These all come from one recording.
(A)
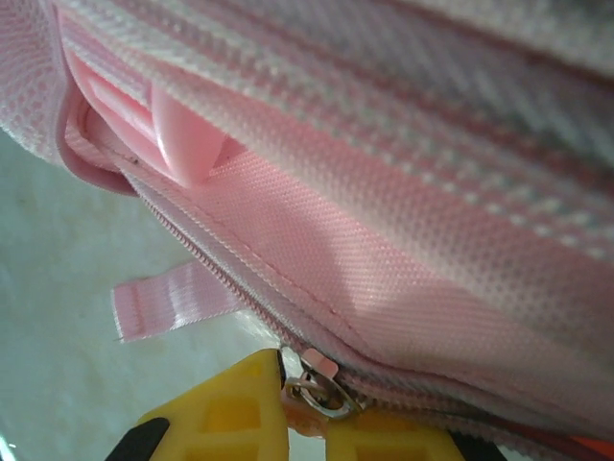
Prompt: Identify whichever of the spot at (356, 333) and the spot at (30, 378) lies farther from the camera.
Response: In this photo, of the spot at (356, 333) and the spot at (30, 378), the more distant one is the spot at (30, 378).

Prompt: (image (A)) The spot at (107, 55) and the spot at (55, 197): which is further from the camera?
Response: Depth comparison of the spot at (107, 55) and the spot at (55, 197): the farther is the spot at (55, 197).

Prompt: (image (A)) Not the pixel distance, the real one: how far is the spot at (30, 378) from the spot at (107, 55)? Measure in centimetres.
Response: The estimated distance from the spot at (107, 55) to the spot at (30, 378) is 20.4cm.

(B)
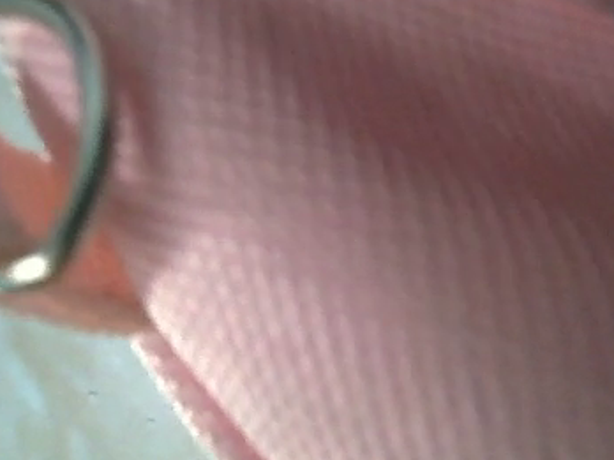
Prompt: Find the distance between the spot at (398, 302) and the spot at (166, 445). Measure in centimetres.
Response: Straight-line distance, the spot at (398, 302) to the spot at (166, 445): 11.4cm.

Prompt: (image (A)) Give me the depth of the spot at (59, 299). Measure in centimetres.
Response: The range from the camera to the spot at (59, 299) is 19.5cm.

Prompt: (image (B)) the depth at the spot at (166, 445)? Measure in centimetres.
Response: The spot at (166, 445) appears at a camera distance of 15.4cm.

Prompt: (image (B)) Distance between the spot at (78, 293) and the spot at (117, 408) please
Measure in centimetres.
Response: Taking depth into account, the spot at (78, 293) and the spot at (117, 408) are 10.6cm apart.

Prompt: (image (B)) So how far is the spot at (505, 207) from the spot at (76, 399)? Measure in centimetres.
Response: The actual distance between the spot at (505, 207) and the spot at (76, 399) is close to 13.2cm.

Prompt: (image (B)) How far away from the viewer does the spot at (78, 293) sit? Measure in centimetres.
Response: As far as I can tell, the spot at (78, 293) is 6.2cm from the camera.

